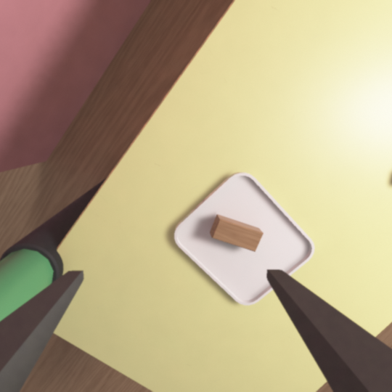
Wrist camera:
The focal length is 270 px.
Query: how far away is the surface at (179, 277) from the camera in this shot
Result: Roughly 42.7 centimeters.
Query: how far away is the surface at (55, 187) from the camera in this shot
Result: Roughly 104.4 centimeters.
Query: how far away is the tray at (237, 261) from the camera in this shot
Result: Roughly 42.6 centimeters.
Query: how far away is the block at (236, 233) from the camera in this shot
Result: Roughly 38.8 centimeters.
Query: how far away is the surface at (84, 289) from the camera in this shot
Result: Roughly 41.8 centimeters.
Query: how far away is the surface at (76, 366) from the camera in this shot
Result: Roughly 125.2 centimeters.
